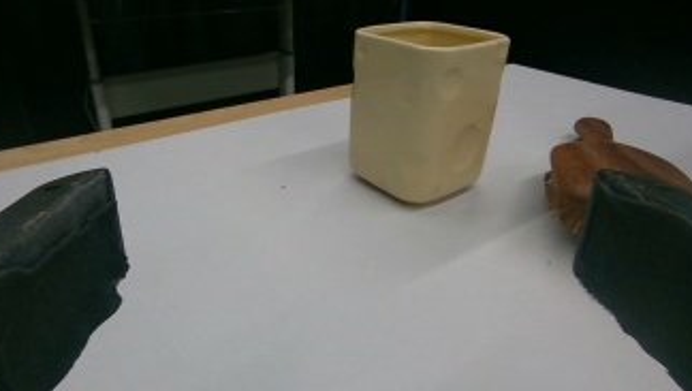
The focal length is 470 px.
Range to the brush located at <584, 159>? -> 311 mm
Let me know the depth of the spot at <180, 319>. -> 222 mm
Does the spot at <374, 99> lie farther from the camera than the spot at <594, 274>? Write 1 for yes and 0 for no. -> 1
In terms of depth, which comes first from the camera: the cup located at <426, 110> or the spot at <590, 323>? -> The spot at <590, 323>
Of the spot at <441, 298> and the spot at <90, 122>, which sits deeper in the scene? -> The spot at <90, 122>
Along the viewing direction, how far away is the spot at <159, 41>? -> 1817 mm
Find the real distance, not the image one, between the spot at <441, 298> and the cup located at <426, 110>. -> 115 mm
